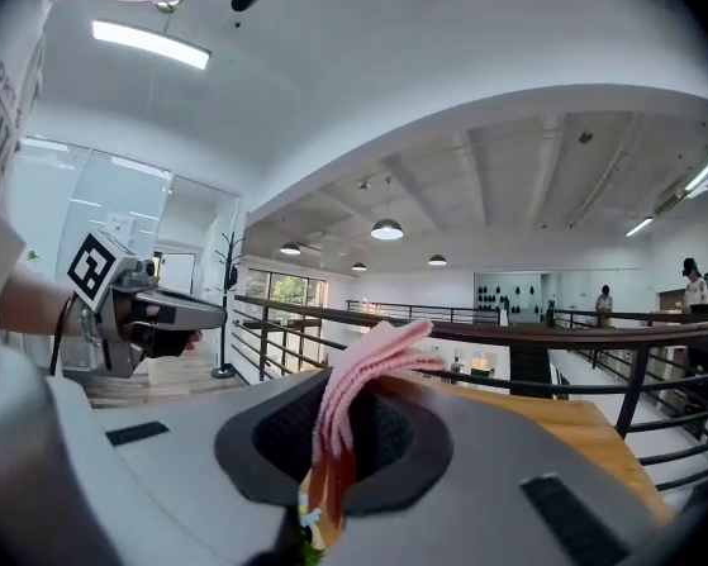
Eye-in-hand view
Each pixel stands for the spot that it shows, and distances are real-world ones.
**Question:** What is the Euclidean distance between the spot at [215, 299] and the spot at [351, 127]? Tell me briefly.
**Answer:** ~2.39 m

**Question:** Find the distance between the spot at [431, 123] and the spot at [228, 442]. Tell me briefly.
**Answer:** About 1.38 m.

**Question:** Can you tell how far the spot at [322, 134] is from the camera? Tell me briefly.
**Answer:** Roughly 1.46 m.

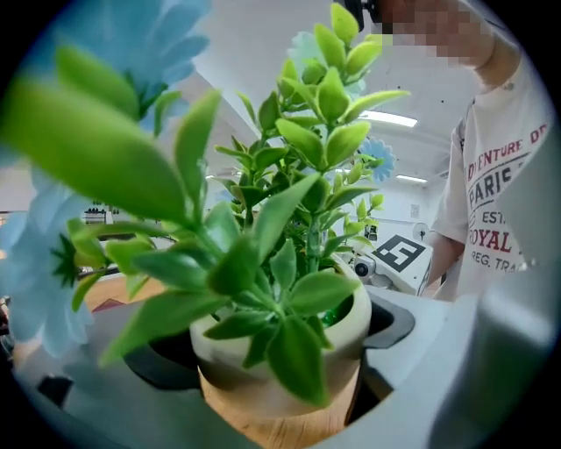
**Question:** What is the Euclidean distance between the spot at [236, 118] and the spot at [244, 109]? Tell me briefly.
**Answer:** ~0.15 m

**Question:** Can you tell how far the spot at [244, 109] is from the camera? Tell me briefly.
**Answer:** Roughly 1.14 m.

